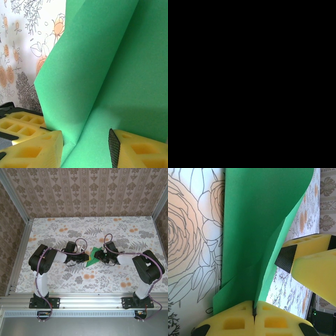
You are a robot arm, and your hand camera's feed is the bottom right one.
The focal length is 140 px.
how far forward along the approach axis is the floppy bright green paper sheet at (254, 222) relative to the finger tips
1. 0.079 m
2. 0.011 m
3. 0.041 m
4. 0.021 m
4. 0.021 m
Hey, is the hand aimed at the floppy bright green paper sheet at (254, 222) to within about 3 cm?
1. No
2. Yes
1. No
